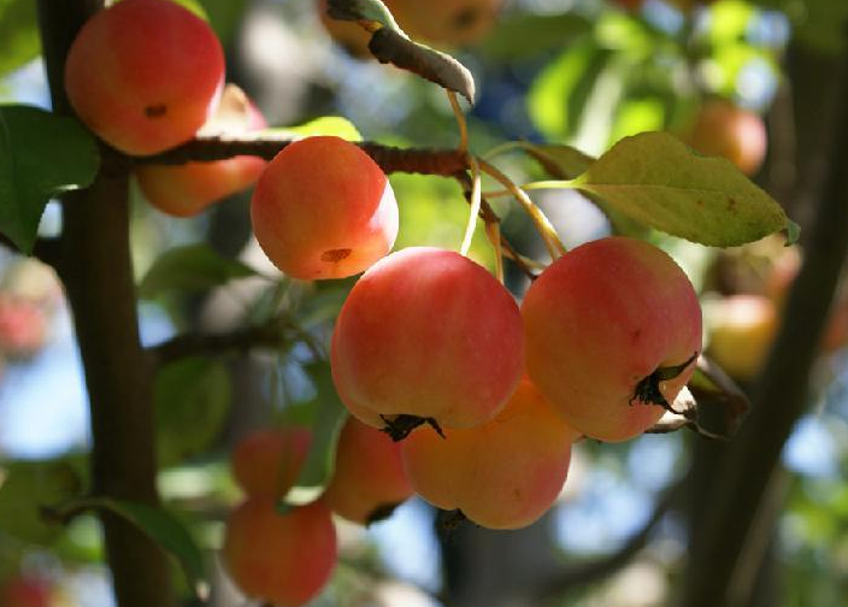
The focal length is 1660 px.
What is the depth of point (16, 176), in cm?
32.3
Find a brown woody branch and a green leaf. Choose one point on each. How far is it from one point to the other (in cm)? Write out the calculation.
Brown woody branch: pixel (280, 142), depth ≈ 33.7 cm
Green leaf: pixel (682, 190), depth ≈ 30.8 cm
Gap across the image ≈ 7.8 cm
Depth gap = 33.7 - 30.8 = 2.9 cm
Distance = √(gap across the image² + depth gap²) = √(7.8² + 2.9²) = 8.3 cm
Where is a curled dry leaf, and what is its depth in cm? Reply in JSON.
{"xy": [422, 62], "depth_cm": 28.2}
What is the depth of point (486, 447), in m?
0.299
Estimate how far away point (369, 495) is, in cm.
37.9
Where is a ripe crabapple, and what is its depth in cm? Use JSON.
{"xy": [611, 336], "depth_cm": 28.5}
